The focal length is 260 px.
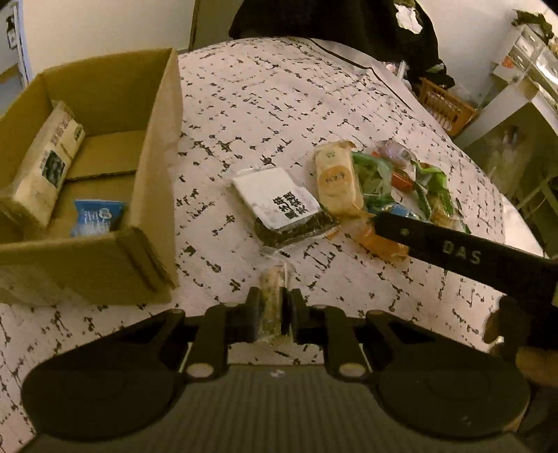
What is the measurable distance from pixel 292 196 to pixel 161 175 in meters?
0.108

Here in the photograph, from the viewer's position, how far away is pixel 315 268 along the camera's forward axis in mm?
204

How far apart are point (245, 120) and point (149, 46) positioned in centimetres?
128.2

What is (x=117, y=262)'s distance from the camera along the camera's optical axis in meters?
0.094

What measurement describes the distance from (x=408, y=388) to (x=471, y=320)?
0.756ft

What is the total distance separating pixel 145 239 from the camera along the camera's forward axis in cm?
9.3

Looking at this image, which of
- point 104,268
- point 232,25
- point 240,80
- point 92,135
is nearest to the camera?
point 104,268

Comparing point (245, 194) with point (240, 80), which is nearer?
point (245, 194)

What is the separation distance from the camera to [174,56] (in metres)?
0.165

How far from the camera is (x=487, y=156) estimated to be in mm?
588

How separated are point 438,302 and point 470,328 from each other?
2.11 inches

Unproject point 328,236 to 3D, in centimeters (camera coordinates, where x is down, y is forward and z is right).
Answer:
(0.3, 22.3, 4.5)

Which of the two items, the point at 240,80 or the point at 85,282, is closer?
the point at 85,282

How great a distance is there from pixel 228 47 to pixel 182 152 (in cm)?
27.8

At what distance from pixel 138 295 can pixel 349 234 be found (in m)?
0.177

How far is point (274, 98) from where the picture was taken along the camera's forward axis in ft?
1.024

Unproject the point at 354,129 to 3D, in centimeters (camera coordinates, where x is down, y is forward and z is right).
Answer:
(-13.7, 31.6, 10.4)

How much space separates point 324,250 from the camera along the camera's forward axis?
215 mm

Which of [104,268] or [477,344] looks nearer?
[104,268]

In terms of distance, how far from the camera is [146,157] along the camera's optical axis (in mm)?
102

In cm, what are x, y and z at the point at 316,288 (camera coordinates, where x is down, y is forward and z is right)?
(4.2, 19.4, 3.0)

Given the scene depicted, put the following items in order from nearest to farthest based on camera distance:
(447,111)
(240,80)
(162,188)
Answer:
(162,188)
(240,80)
(447,111)

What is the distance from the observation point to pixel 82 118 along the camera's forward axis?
0.641 ft
